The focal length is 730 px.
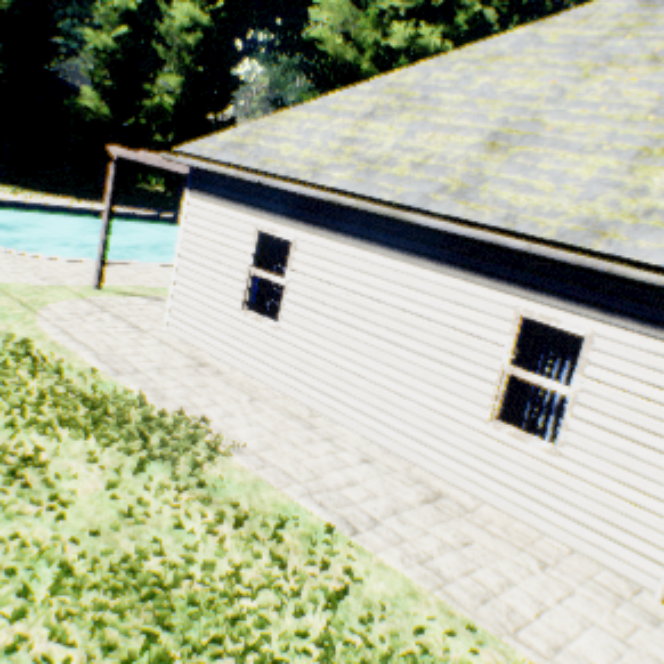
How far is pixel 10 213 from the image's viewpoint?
2705 cm

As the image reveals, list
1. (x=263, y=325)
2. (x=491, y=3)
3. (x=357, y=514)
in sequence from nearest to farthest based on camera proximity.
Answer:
(x=357, y=514)
(x=263, y=325)
(x=491, y=3)

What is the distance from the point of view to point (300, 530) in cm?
777

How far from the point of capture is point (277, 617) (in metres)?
6.33

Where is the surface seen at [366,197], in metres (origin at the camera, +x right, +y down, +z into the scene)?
(0.47, -1.93, 10.39)

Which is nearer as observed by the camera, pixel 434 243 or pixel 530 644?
pixel 530 644

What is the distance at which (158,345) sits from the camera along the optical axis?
43.2 ft

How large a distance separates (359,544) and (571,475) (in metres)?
2.75

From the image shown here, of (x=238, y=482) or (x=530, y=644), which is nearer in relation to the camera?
(x=530, y=644)

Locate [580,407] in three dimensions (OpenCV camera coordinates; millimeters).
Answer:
(2882, 864, 8656)

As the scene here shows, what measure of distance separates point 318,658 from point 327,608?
732 millimetres

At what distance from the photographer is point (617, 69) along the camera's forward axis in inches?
434

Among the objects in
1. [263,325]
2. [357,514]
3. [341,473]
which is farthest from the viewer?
[263,325]

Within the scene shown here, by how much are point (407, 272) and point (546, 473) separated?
322 centimetres

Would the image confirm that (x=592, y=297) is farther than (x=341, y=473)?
No

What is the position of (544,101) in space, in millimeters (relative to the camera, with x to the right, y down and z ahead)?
(3155, -3459, 10928)

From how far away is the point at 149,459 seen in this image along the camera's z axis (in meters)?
8.64

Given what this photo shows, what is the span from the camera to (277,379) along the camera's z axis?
12.1 meters

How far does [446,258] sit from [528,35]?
551cm

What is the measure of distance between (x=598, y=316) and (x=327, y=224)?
442cm

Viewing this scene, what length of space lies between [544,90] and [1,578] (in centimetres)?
977

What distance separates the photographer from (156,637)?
5732 millimetres

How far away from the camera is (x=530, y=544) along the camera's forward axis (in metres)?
8.71
